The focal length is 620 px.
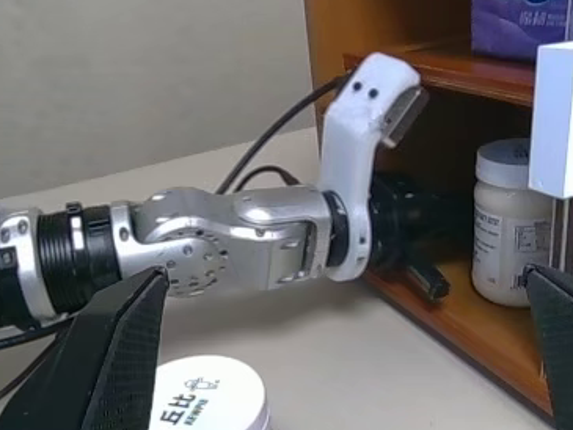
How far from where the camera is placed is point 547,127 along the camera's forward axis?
228 mm

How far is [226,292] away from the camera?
1.137ft

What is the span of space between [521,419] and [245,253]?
0.548 feet

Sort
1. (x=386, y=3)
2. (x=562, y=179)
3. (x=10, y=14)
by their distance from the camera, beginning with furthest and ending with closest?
(x=10, y=14) → (x=386, y=3) → (x=562, y=179)

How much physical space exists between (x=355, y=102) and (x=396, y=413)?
17.0 centimetres

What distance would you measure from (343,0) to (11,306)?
260 millimetres

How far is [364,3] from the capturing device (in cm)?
39.2

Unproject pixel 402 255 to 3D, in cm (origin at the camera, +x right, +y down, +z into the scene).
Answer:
(7.1, 2.5, 37.6)

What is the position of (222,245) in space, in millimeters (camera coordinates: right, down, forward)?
(-34, 16, 329)

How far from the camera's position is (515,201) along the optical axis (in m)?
0.325

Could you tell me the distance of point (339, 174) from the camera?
1.154ft

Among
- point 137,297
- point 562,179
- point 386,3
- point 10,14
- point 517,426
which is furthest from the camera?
point 10,14

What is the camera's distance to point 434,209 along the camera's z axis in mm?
380

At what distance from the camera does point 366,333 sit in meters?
0.398

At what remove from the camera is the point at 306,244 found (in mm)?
350

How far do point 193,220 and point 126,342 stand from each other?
0.239m

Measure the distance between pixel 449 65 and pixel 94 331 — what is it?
0.291 meters

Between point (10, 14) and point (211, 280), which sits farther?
point (10, 14)

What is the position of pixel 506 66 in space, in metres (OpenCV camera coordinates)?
(0.111, -0.075, 0.313)

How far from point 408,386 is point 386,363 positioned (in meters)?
0.027

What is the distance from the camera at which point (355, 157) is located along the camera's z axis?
341mm

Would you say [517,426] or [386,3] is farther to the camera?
[386,3]
